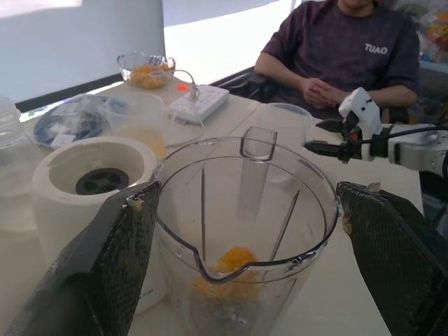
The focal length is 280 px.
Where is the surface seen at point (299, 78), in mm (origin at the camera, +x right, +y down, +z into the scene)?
(279, -331, 1006)

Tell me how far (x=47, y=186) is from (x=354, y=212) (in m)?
0.233

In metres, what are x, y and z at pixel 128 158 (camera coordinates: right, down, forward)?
(-0.096, -0.010, 0.277)

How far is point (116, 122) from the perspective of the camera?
441 mm

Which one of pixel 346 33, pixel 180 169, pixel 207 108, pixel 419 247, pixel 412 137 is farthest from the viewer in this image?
pixel 346 33

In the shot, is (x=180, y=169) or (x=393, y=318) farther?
(x=180, y=169)

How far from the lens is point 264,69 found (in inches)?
42.83

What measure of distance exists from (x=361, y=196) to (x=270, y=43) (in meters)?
1.140

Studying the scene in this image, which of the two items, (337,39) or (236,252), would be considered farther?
(337,39)

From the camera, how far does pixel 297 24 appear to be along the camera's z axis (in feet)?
3.387

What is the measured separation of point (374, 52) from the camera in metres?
0.950

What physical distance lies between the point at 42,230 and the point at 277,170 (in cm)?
21.5

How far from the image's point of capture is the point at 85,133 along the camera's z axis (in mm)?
538

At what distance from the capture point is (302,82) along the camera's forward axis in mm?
979

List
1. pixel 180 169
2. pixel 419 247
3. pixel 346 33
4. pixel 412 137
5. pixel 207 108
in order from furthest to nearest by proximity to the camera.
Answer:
pixel 346 33
pixel 207 108
pixel 412 137
pixel 180 169
pixel 419 247

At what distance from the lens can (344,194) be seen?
0.301 ft

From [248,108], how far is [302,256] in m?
0.629

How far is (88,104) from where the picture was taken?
0.581 metres

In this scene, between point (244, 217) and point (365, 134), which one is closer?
point (244, 217)

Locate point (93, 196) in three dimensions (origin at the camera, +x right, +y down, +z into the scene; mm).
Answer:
(-104, 22, 218)

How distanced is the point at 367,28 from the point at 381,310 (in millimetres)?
1108

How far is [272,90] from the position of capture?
3.722 feet

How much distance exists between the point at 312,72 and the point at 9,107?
0.981 metres
